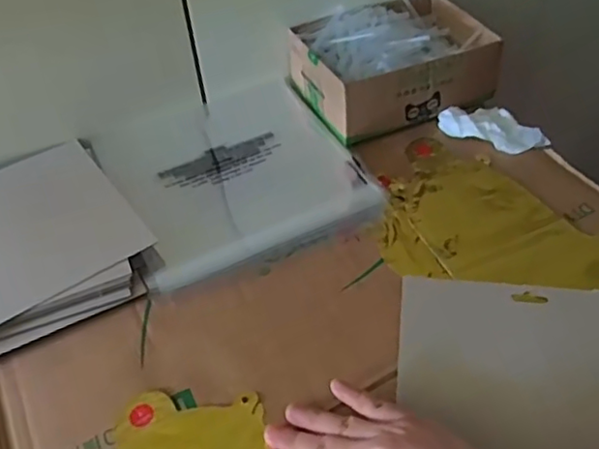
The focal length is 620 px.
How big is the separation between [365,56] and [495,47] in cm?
13.3

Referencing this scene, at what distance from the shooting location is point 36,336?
0.477 m

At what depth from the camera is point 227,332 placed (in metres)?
0.473

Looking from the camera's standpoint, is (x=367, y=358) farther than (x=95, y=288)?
No

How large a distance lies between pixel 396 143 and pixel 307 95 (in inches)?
4.28

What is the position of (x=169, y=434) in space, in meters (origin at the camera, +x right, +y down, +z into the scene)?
(-0.082, 0.134, 0.421)

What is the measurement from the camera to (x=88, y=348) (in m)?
0.473

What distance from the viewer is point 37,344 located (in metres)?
0.478

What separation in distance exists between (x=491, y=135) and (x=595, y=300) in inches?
7.73

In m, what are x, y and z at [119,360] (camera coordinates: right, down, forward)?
(-0.126, 0.095, 0.463)

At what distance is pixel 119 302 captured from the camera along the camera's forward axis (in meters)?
0.493

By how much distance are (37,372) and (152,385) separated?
0.273ft

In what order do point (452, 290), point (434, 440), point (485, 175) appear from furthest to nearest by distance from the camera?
point (485, 175) > point (452, 290) > point (434, 440)

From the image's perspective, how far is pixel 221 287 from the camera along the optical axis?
501mm

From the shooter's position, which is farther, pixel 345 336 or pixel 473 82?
pixel 473 82

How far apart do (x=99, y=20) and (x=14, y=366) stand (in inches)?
17.88

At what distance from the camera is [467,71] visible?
1.966ft

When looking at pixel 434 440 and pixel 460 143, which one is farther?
pixel 460 143

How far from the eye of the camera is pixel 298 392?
0.431 m

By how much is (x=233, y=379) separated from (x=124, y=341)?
0.294ft

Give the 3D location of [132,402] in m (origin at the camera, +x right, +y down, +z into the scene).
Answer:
(-0.111, 0.118, 0.440)

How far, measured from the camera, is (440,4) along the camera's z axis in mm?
664

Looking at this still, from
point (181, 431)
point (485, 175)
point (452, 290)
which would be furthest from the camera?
point (485, 175)
